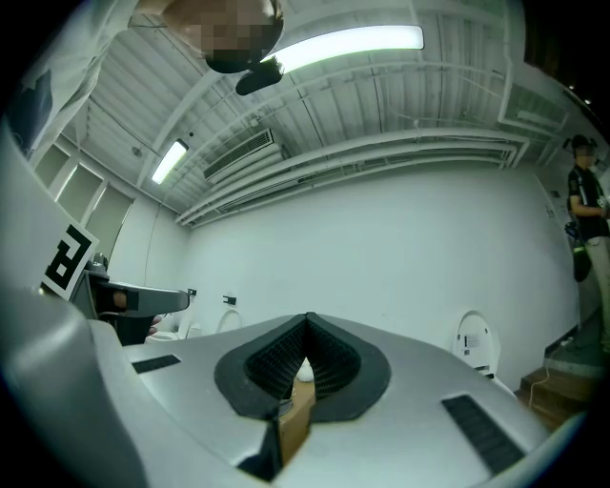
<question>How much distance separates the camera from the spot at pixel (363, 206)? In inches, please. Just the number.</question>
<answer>55.5</answer>
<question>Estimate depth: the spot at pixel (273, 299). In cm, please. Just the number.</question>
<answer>144.4</answer>
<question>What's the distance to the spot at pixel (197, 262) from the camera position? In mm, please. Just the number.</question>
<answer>2358</answer>
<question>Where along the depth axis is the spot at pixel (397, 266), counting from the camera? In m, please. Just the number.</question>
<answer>1.074</answer>
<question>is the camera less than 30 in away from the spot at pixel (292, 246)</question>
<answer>no</answer>
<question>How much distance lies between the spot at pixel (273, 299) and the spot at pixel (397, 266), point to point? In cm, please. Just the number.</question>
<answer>123.7</answer>
